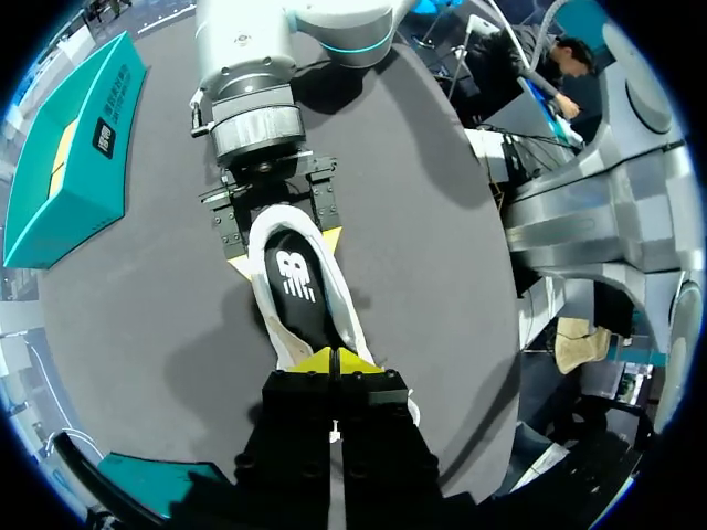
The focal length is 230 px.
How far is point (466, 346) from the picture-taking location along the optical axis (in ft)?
1.084

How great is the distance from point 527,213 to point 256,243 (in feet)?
2.446

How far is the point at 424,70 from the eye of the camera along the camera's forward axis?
0.357m

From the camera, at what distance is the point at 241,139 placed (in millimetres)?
129

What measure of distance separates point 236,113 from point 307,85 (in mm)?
256

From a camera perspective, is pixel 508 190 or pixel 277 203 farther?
pixel 508 190

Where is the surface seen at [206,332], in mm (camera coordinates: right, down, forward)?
(-176, 86, 249)

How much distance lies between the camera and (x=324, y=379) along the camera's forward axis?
8.1 cm

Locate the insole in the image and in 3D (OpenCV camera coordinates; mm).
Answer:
(297, 281), at (-50, 17, 239)

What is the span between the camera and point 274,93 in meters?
0.141

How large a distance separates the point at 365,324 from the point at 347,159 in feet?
0.738

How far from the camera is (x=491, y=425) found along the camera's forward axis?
1.123 feet

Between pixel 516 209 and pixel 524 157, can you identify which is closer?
pixel 516 209

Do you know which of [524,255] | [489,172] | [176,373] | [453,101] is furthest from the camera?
[453,101]

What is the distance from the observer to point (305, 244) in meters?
0.241

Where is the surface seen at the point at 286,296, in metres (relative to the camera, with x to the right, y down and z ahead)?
(-0.061, 0.033, 0.236)

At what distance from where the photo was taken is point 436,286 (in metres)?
0.322

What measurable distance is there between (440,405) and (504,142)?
0.940m
